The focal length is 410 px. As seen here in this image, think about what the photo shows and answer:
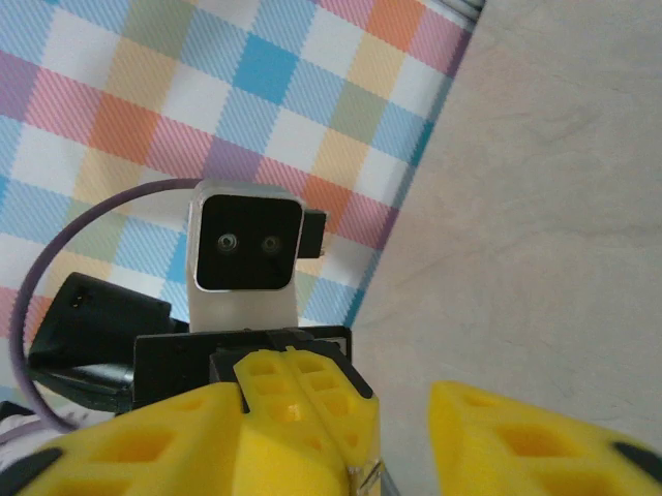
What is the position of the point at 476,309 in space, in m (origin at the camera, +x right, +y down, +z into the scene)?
(0.171, 0.068, 0.462)

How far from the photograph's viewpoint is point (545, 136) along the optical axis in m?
0.446

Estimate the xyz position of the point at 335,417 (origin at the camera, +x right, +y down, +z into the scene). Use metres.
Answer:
(0.003, 0.051, 0.123)

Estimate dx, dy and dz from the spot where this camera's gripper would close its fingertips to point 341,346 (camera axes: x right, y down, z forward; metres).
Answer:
(0.006, 0.013, 0.109)

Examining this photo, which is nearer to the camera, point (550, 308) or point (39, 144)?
point (550, 308)

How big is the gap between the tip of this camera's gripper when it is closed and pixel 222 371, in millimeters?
57

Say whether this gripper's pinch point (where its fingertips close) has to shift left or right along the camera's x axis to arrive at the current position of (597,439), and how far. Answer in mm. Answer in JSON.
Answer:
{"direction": "right", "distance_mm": 41}

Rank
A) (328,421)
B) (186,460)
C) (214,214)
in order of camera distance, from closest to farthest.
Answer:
(186,460) < (328,421) < (214,214)

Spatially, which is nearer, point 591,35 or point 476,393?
point 476,393

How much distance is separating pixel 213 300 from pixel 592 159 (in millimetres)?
376

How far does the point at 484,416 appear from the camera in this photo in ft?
0.236

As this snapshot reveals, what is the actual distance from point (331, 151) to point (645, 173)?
0.490 m

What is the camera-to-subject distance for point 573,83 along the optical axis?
43.3 cm

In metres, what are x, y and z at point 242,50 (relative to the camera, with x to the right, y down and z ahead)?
(-0.137, -0.326, 0.660)

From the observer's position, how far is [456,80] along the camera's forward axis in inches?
26.67

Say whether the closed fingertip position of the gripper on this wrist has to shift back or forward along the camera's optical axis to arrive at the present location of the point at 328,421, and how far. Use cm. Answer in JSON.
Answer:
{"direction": "forward", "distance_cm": 2.7}

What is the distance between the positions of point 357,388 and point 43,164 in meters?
0.687

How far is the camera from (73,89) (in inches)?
24.17

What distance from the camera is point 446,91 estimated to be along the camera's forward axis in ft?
2.497

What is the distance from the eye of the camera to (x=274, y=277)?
181 millimetres

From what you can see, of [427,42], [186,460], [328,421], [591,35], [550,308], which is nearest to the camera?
[186,460]

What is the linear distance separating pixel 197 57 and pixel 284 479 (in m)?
0.682

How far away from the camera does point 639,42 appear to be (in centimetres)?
37.3

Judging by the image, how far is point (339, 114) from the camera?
0.722 meters

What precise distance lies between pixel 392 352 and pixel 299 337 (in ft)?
1.488

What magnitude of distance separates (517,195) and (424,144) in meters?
0.348
